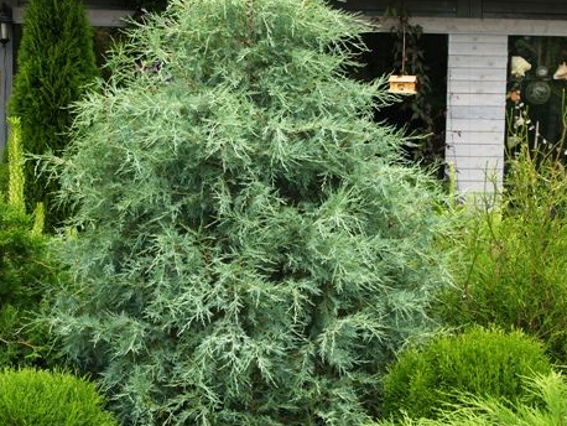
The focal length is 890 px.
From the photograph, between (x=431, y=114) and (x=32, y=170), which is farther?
(x=431, y=114)

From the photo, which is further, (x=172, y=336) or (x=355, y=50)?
(x=355, y=50)

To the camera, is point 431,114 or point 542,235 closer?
point 542,235

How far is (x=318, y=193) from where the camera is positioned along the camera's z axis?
137 inches

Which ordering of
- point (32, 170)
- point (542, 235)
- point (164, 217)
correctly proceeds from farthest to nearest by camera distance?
point (32, 170) > point (542, 235) > point (164, 217)

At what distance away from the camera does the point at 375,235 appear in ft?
11.3

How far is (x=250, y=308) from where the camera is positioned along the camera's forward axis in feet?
10.5

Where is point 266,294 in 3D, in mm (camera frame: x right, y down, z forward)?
(-59, 287, 3138)

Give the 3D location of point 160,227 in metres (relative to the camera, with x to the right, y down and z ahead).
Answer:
(-0.46, 0.05, 3.32)

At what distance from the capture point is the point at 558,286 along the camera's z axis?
3.94 m

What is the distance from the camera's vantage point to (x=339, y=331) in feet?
10.6

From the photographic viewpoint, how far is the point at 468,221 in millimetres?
4571

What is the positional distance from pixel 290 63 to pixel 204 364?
121 cm

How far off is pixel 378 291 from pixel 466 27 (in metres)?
6.47

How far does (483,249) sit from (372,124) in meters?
1.11

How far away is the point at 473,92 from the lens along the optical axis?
9366 mm

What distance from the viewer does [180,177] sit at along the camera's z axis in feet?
11.0

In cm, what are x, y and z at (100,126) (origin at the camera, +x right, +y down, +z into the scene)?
(-73, -34, 352)

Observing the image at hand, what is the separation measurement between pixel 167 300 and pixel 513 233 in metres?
1.94

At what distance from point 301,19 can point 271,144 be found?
563mm

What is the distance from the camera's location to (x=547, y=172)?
15.2 feet

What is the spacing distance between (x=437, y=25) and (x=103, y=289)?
6.78 m

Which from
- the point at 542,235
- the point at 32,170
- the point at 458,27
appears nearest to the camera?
the point at 542,235
